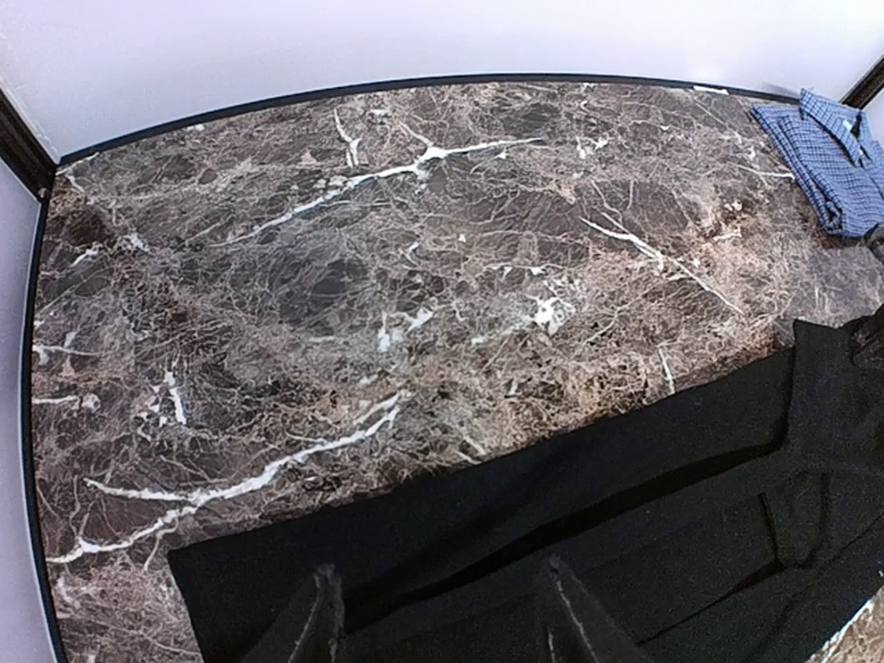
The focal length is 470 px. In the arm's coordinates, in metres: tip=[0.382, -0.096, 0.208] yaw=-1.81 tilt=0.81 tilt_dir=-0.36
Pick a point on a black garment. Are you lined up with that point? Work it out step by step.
Black garment: at (716, 511)
Spot straight below the gripper: (398, 539)
Offset right in the image ≈ 0.233 m
Offset up in the image ≈ -0.001 m
Image right, in the arm's axes = (cos(yaw), sin(yaw)) = (cos(-1.81), sin(-1.81)) = (-0.237, -0.972)
Image up, in the arm's axes = (-sin(yaw), cos(yaw)) = (0.972, -0.237)
Move = offset right × image right + offset up × image up = 0.233 × (-0.237, -0.972) + (-0.001) × (0.972, -0.237) = (-0.056, -0.226) m
Target = tip + move = (0.382, -0.096) + (-0.056, -0.226) = (0.326, -0.322) m
Length of the move = √((-0.056)² + (-0.226)²) = 0.233 m
Lined up (within 0.02 m)? 0.233 ≥ 0.02, so no
